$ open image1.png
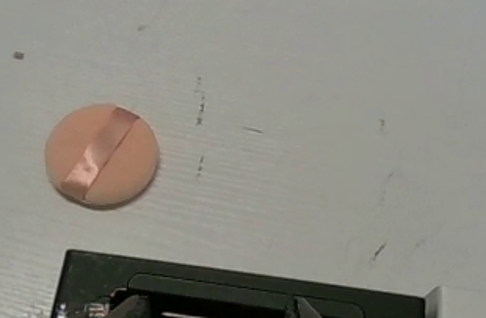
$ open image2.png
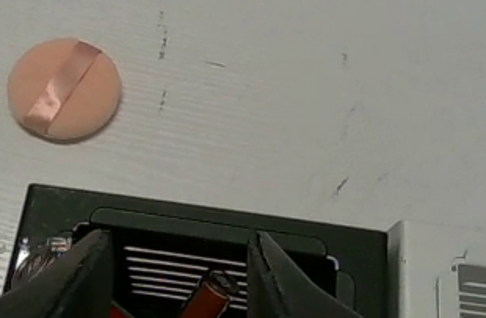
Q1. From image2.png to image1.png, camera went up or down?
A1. Up.

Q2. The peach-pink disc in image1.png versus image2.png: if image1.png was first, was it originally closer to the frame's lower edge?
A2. Yes.

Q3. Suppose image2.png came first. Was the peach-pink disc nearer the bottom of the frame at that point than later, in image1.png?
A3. No.

